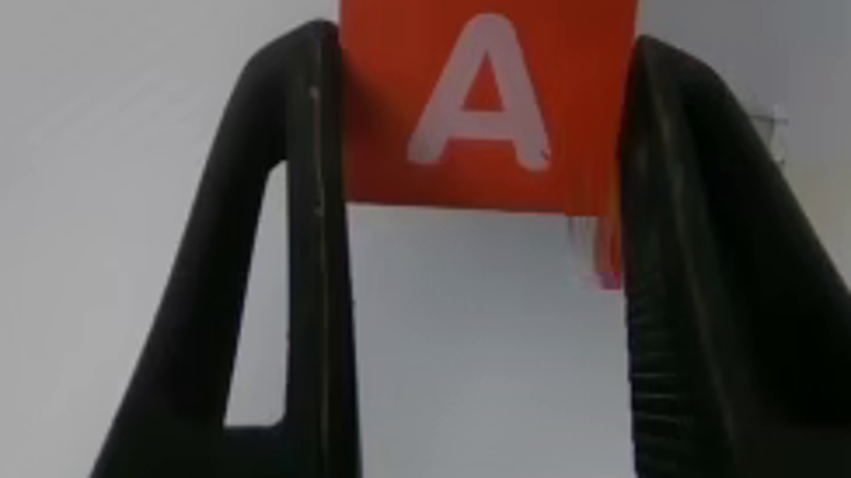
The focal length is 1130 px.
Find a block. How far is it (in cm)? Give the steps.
Position in the image: (486, 19)
Edge pixels: (347, 55), (625, 71)
Span in the image = sqrt((625 - 347)**2 + (71 - 55)**2) = 278 px
Real span ~ 2.9 cm
Depth = focal length * real span / span in the image = 1130 * 2.9 / 278 = 11.8 cm
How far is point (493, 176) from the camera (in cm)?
12.2
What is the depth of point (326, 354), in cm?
8.5
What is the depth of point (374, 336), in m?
0.27
